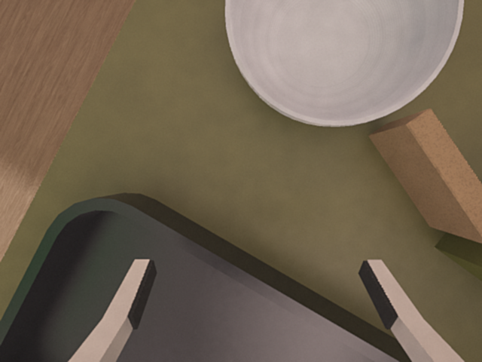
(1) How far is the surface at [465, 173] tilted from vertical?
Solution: ~90 deg.
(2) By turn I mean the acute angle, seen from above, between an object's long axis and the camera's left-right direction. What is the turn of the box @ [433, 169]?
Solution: ~56 deg.
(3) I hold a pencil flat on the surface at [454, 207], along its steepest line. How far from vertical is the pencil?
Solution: ~0 deg.
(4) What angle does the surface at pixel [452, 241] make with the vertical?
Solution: ~0 deg.
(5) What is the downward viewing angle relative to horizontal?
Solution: ~86 deg.
